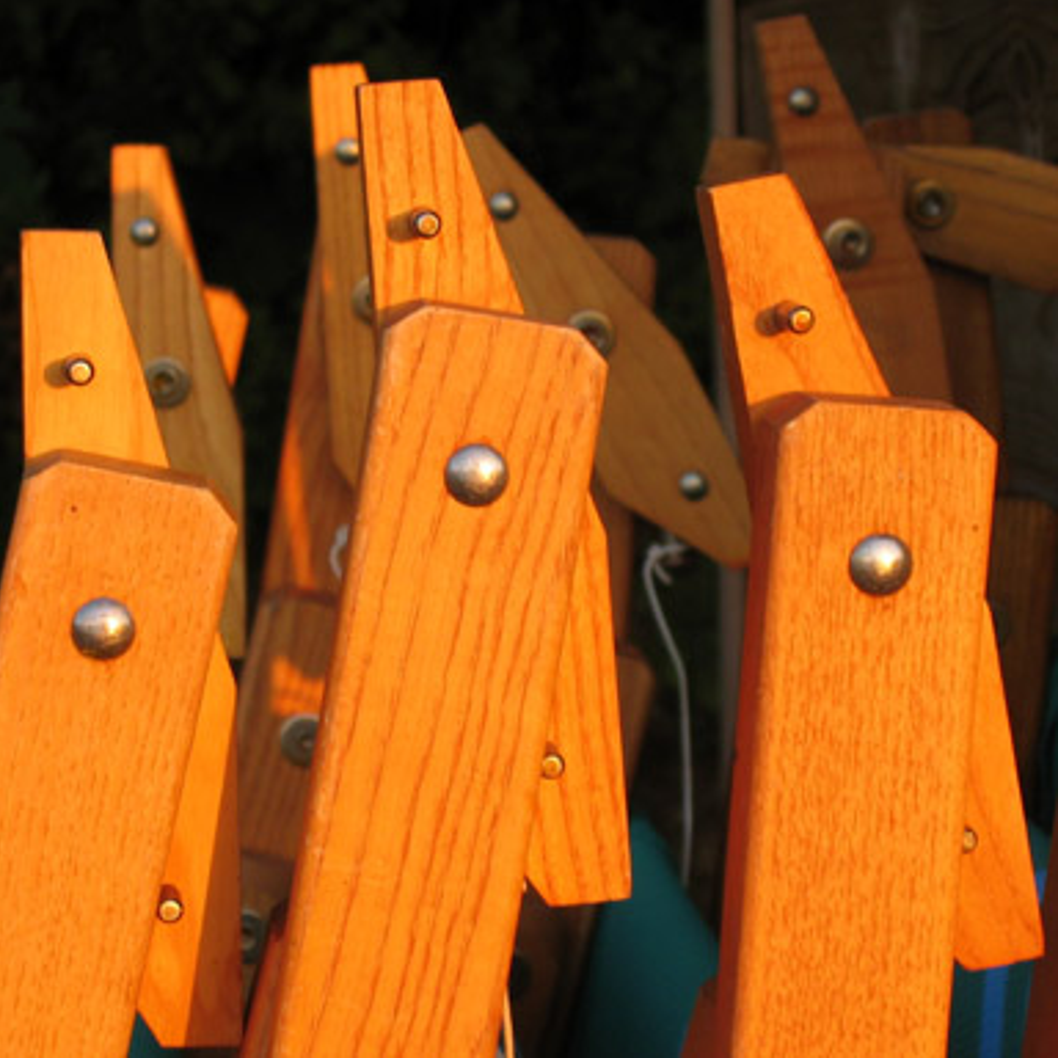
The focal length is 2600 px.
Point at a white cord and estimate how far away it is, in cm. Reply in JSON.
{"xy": [681, 684], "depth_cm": 93.0}
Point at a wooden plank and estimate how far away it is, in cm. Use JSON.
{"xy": [210, 761], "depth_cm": 61.6}
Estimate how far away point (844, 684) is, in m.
0.577
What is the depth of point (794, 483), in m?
0.573
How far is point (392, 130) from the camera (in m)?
0.639
